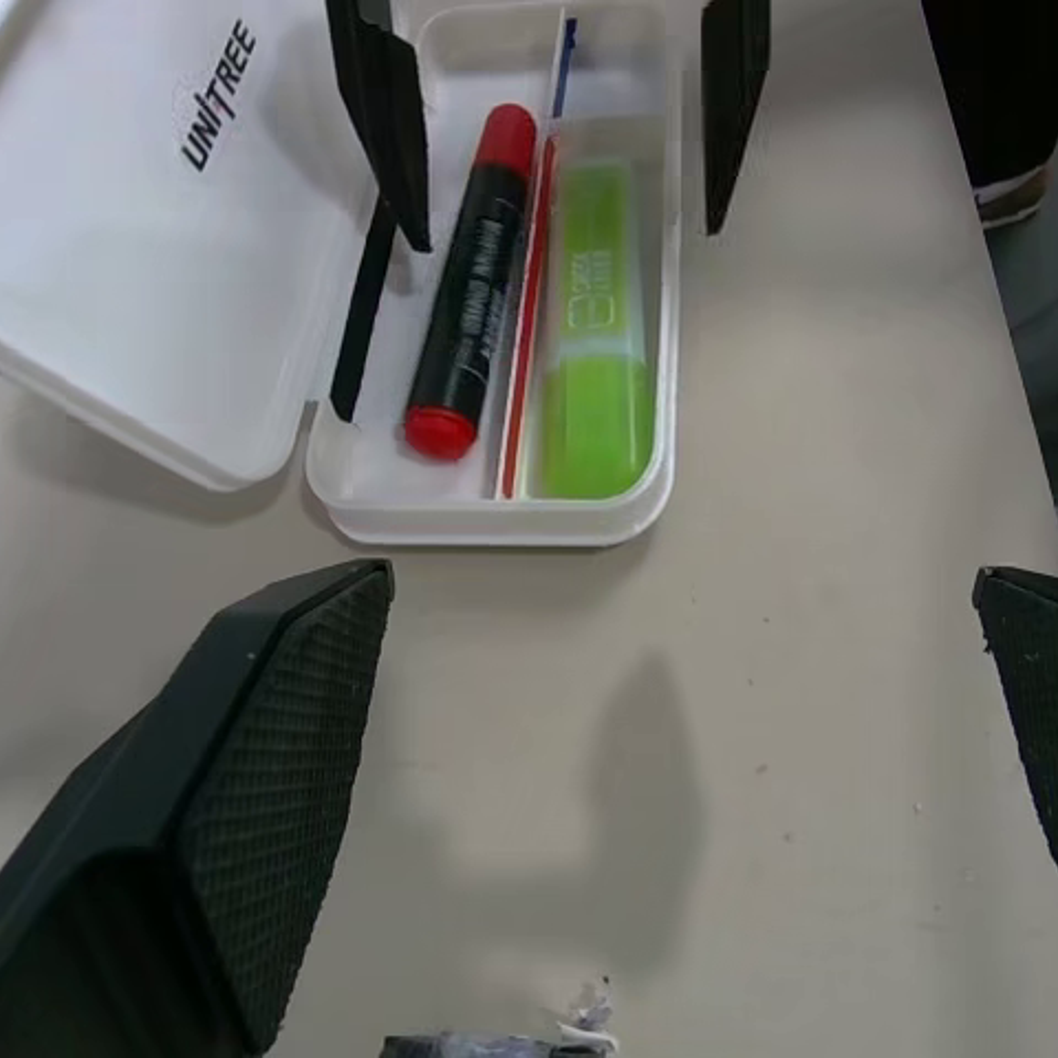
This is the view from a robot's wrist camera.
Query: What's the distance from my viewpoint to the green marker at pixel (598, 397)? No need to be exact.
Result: 22 cm, roughly.
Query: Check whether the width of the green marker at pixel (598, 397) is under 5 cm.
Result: Yes
